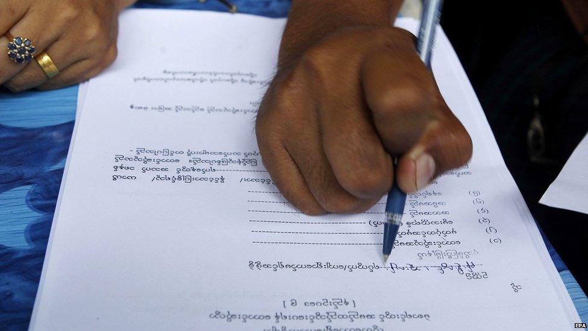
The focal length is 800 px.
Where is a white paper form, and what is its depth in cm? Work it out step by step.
Pixel: (237, 230)
Opposite edges: (68, 162), (558, 276)
Size in pixels = sqrt((558 - 68)^2 + (276 - 162)^2) = 503 px
Actual size: about 22.3 cm
Distance from the camera = focal length * actual size / size in pixels = 800 * 22.3 / 503 = 35.5 cm
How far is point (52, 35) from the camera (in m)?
0.40
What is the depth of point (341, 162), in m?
0.33
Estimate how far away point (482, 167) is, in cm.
39.6
